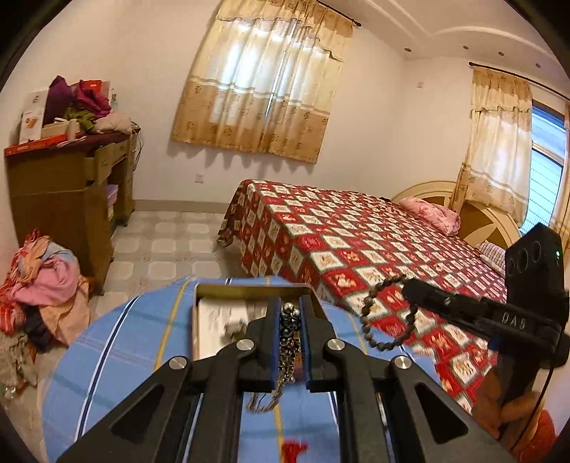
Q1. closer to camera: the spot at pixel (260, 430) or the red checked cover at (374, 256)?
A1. The spot at pixel (260, 430)

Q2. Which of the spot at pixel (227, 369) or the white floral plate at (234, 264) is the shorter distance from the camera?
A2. Can't see any white floral plate

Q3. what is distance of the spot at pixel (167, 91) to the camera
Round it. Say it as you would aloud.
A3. One hundred thirty-three centimetres

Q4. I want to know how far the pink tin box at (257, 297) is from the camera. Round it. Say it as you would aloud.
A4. No pink tin box in this image

